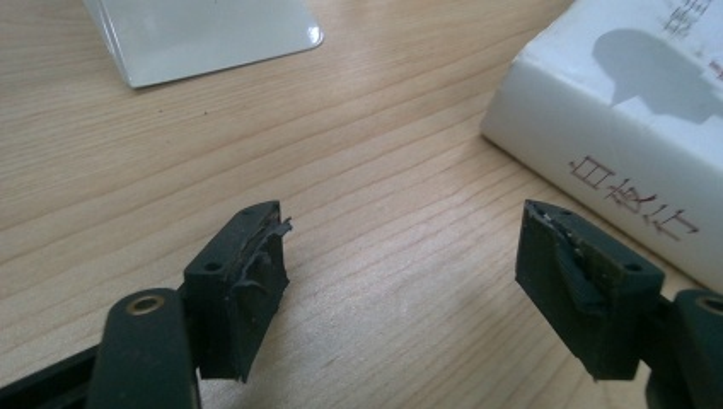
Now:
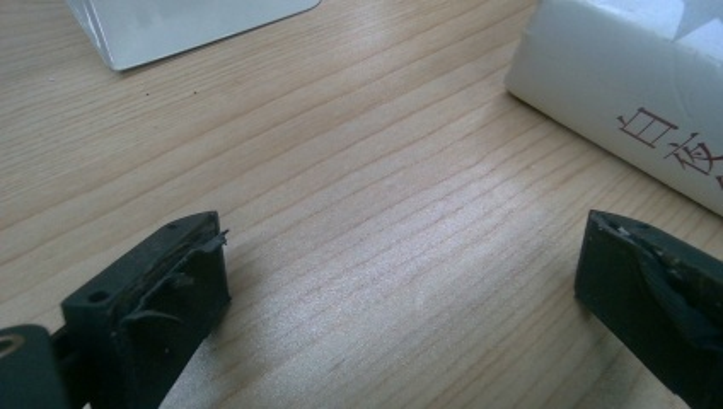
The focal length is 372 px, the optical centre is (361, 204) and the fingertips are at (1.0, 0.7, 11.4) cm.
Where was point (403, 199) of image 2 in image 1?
[391, 220]
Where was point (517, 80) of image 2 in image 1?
[490, 126]
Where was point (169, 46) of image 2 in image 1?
[183, 70]
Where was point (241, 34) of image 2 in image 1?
[249, 65]
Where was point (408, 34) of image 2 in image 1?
[398, 78]
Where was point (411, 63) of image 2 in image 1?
[401, 104]
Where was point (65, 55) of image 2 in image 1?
[81, 68]
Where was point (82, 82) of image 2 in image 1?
[97, 95]
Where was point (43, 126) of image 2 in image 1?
[58, 133]
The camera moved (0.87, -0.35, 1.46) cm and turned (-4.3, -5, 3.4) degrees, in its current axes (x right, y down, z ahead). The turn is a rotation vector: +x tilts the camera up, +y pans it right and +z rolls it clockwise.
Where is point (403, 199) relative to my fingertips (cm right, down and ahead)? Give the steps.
In image 1: (391, 220)
Lens distortion: small
Without the rotation = (391, 220) rotated by (4.3, 5, -3.4) degrees = (424, 189)
Shift in x = 424 − 403 = 21 px
Pixels from centre = 424 − 361 = 63 px
Depth = (focal length × move right − pixels from centre × move ahead) / shift = (372 × 0.87 − 63 × 1.46) / 21 = (323.64 − 91.98) / 21 = 231.66 / 21 = 11.0 cm
Right of the camera = (x − centre x) × depth / focal length = (403 − 361) × 11.0 / 372 = 1.2 cm
Down from the camera = (y − centre y) × depth / focal length = (199 − 204) × 11.0 / 372 = -0.1 cm
Offset = (right, down, depth) − fingertips = (1.2, -0.1, 11.0) − (1.0, 0.7, 11.4) = (0.2, -0.8, -0.4) cm
Would the fingertips close on that exact spot? yes
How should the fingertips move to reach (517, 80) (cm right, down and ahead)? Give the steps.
In image 1: (490, 126)
Lens distortion: small
Without the rotation = (490, 126) rotated by (4.3, 5, -3.4) degrees = (525, 84)
Shift in x = 525 − 517 = 8 px, too small to triangulate
Depth ≈ 11.9 cm
Right of the camera = (x − centre x) × depth / focal length = (517 − 361) × 11.9 / 372 = 5.0 cm
Down from the camera = (y − centre y) × depth / focal length = (80 − 204) × 11.9 / 372 = -4.0 cm
Offset = (right, down, depth) − fingertips = (5.0, -4.0, 11.9) − (1.0, 0.7, 11.4) = (4.0, -4.7, 0.5) cm
Would the fingertips close on that exact spot? no
